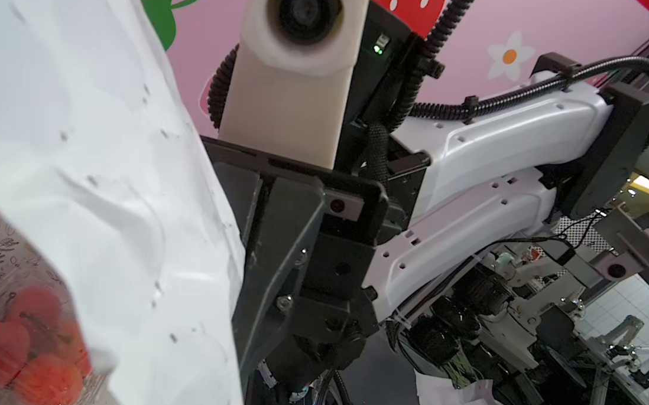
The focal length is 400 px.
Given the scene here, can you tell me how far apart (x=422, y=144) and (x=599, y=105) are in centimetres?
16.0

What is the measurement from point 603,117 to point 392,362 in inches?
16.84

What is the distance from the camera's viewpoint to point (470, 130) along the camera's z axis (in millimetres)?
326

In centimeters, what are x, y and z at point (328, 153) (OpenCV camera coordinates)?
(0.0, -1.8, 16.3)

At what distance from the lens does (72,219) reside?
4.6 centimetres

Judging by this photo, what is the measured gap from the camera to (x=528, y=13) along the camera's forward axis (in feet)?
1.989

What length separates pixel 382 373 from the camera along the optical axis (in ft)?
1.979

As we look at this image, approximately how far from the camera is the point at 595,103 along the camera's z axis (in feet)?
1.211

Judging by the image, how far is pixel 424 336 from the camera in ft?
2.508

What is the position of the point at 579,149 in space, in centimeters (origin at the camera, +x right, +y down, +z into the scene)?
(20.5, -3.9, 38.6)

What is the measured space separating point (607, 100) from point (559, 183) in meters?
0.074

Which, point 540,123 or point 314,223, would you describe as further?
point 540,123

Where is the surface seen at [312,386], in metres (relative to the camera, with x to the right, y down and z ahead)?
(-0.015, 0.182, 0.410)

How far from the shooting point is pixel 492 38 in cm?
61.3

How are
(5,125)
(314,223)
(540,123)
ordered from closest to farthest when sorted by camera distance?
(5,125) → (314,223) → (540,123)

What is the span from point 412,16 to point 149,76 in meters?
0.589

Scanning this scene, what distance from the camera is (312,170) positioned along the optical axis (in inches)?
6.13

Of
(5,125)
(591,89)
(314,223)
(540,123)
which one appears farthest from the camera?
(591,89)

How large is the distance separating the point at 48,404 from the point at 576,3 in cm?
71.8

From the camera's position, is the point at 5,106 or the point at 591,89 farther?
the point at 591,89

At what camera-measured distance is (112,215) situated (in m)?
0.051

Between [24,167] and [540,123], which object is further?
[540,123]

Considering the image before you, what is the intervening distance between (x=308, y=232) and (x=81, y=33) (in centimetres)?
9.0
